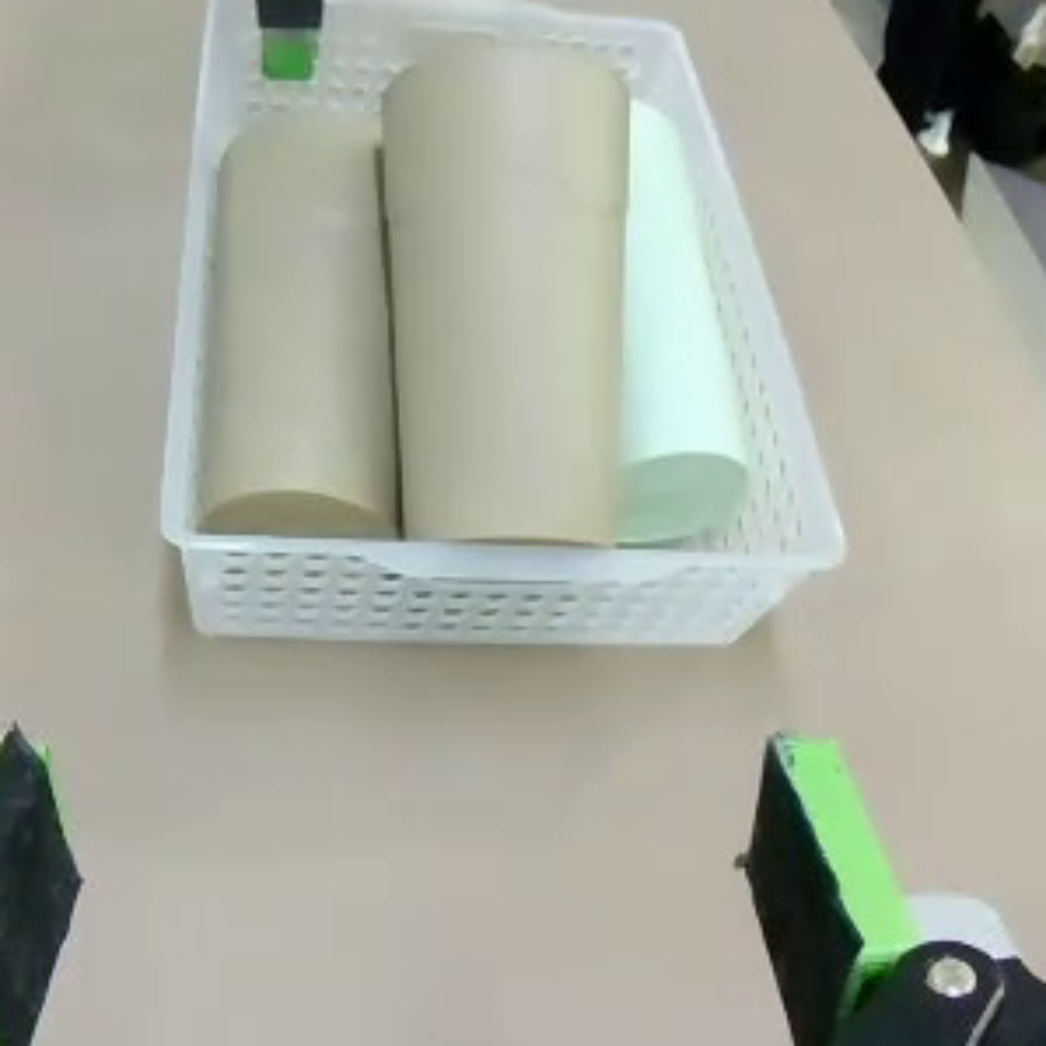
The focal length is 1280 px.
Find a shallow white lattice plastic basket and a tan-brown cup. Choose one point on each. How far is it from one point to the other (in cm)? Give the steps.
Shallow white lattice plastic basket: at (253, 585), depth ≈ 38.6 cm
Tan-brown cup: at (299, 393), depth ≈ 39.3 cm
Difference across the image ≈ 6.1 cm
Depth difference = 39.3 − 38.6 = 0.7 cm
Total distance = √(difference across the image² + depth difference²) = √(6.1² + 0.7²) = 6.1 cm
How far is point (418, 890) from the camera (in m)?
0.369
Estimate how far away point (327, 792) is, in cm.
38.7
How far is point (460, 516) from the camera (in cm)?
36.0
